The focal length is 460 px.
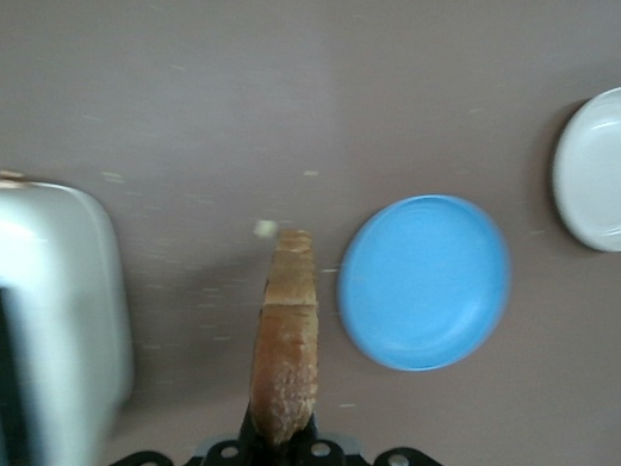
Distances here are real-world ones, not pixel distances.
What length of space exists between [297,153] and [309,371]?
0.370 m

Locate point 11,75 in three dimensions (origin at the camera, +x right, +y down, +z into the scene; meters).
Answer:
(-0.269, -0.141, 0.414)

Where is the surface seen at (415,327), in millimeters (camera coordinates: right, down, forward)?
(122, 110, 535)

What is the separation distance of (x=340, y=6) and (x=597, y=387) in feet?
1.928

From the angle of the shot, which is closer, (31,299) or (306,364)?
(306,364)

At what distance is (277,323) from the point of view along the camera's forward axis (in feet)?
0.475

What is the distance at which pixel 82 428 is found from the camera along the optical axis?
1.039 feet

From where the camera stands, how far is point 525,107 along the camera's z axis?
1.778 feet

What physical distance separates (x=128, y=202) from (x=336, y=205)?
0.212m

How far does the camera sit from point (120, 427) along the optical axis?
1.547 feet

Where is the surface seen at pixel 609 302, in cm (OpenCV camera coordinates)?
(39.7, 9.2, 60.5)

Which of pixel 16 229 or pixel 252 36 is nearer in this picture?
pixel 16 229

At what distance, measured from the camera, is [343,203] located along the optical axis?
19.79 inches

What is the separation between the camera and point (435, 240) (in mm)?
526

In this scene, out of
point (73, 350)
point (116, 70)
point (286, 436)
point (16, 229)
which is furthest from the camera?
point (116, 70)

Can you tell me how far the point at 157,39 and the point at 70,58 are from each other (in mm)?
80

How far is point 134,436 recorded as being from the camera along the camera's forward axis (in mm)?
476

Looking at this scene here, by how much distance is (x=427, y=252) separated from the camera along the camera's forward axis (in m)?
0.527

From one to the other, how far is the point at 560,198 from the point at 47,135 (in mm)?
557

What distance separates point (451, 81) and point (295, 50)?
18.0 cm

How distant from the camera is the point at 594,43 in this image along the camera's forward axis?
554 millimetres

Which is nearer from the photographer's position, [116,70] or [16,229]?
[16,229]

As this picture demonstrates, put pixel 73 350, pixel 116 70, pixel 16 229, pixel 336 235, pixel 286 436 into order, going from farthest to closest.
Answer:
1. pixel 336 235
2. pixel 116 70
3. pixel 73 350
4. pixel 16 229
5. pixel 286 436
